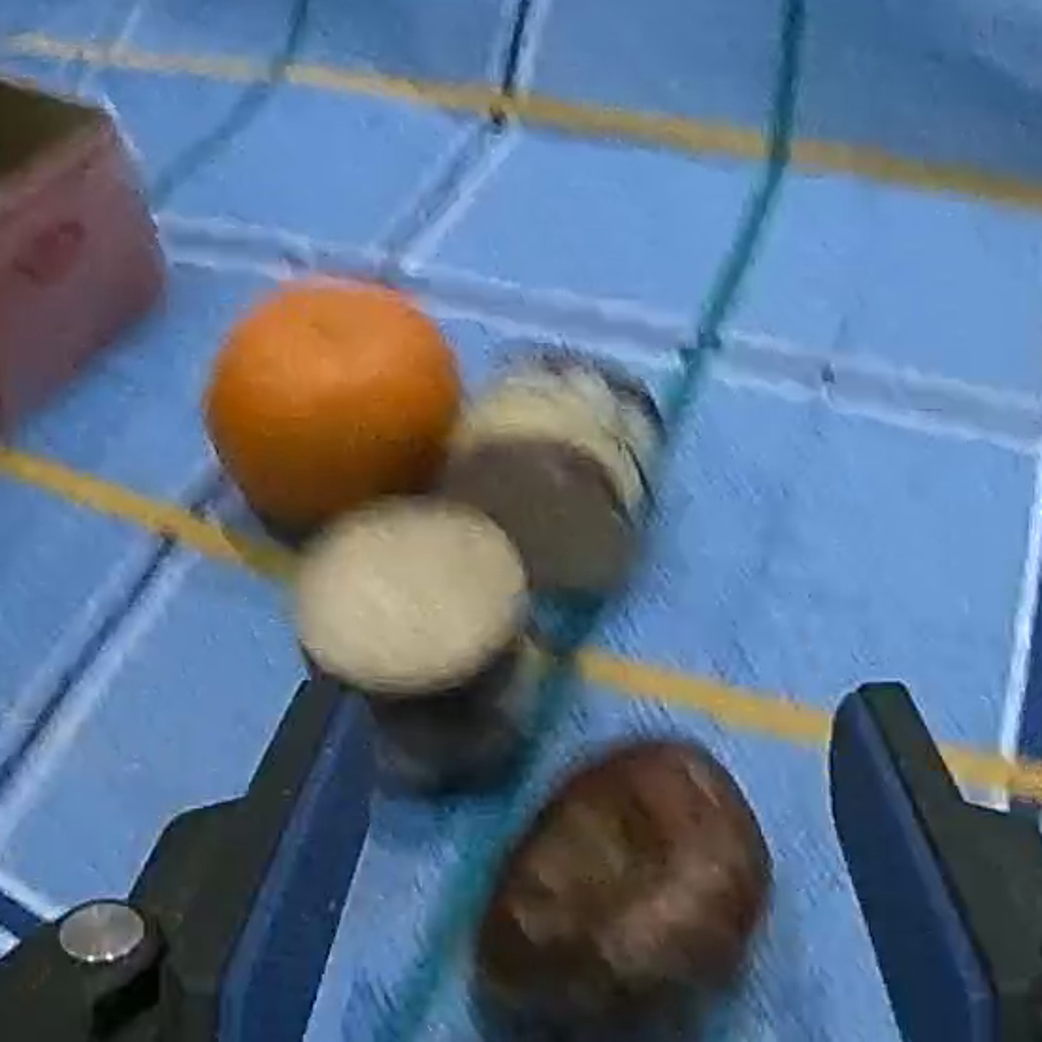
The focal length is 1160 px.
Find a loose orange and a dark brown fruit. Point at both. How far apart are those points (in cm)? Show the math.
Loose orange: pixel (332, 400), depth ≈ 19.1 cm
Dark brown fruit: pixel (624, 905), depth ≈ 12.8 cm
Offset in the image plane ≈ 7.7 cm
Depth offset = 19.1 - 12.8 = 6.3 cm
Straight-line distance = √(offset in the image plane² + depth offset²) = √(7.7² + 6.3²) = 9.9 cm
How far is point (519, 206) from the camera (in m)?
0.281
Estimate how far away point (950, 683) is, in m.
0.176
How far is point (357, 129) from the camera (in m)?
0.311
